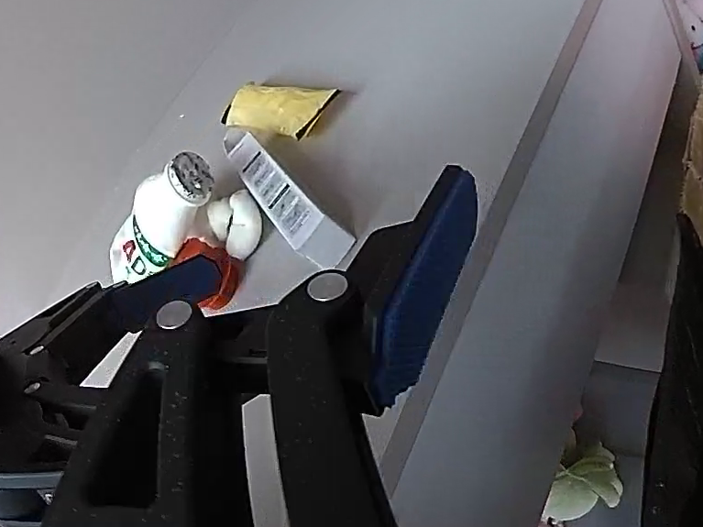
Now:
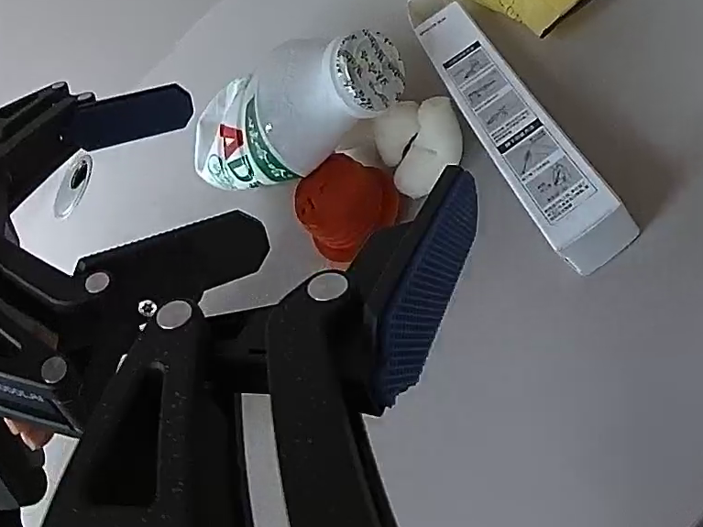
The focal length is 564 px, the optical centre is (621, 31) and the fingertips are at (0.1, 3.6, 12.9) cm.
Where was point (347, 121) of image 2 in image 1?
[188, 213]
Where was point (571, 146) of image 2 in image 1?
[303, 194]
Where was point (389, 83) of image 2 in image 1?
[204, 182]
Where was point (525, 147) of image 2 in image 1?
[281, 201]
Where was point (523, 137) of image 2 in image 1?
[280, 196]
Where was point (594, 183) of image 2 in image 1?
[311, 208]
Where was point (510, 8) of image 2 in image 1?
[282, 127]
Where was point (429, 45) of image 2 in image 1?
[235, 162]
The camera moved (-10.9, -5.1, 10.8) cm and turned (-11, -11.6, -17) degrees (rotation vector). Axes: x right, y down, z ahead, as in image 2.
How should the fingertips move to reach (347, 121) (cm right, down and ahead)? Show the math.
Match in image 1: (188, 213)
Lens distortion: large, but it has little effect on this depth
With the camera's turn undone = (188, 213) rotated by (11, 11.6, 17) degrees = (339, -13)
Disparity in y = -13 - 121 = -134 px
Pixels from centre = -13 - 31 = -44 px
Depth = (focal length · move down - pixels from centre · move ahead) / disparity = (564 · (-5.1) - (-44) · 10.8) / (-134) = (-2876.4 - (-475.2)) / (-134) = -2401.2 / (-134) = 17.9 cm
Right of the camera ≈ -9.6 cm
Down from the camera ≈ 3.1 cm
From the fingertips = (right, down, depth) - fingertips = (-9.6, 3.1, 17.9) - (0.1, 3.6, 12.9) = (-9.7, -0.5, 5.0) cm
Between the fingers? no
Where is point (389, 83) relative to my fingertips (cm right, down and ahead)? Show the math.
Match in image 1: (204, 182)
Lens distortion: large, but it has little effect on this depth
With the camera's turn undone = (204, 182) rotated by (11, 11.6, 17) degrees = (355, -35)
Disparity in y = -35 - 83 = -118 px
Pixels from centre = -35 - 31 = -66 px
Depth = (focal length · move down - pixels from centre · move ahead) / disparity = (564 · (-5.1) - (-66) · 10.8) / (-118) = (-2876.4 - (-712.8)) / (-118) = -2163.6 / (-118) = 18.3 cm
Right of the camera ≈ -8.1 cm
Down from the camera ≈ 1.8 cm
From the fingertips = (right, down, depth) - fingertips = (-8.1, 1.8, 18.3) - (0.1, 3.6, 12.9) = (-8.2, -1.8, 5.4) cm
Between the fingers? no
